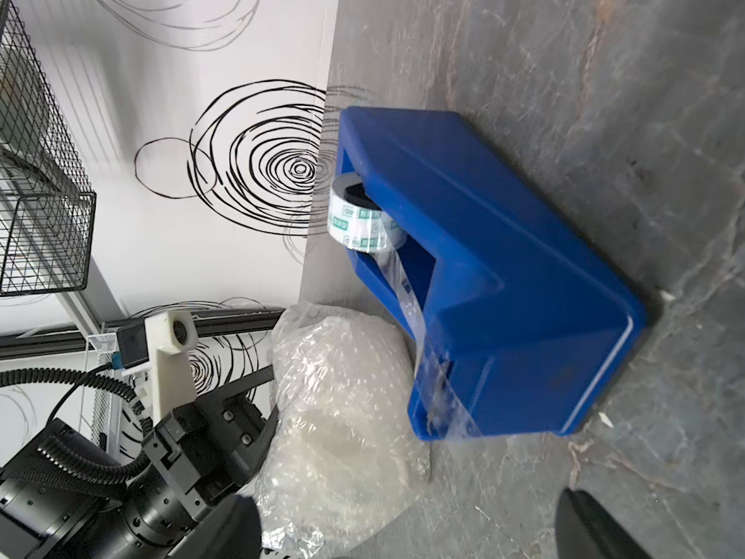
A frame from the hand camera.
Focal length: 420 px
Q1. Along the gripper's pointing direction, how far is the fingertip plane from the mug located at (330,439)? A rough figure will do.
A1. Close to 13 centimeters.

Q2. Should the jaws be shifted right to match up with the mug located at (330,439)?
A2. no

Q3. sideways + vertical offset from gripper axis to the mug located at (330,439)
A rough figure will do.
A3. Shift 5 centimeters to the left and 12 centimeters down.

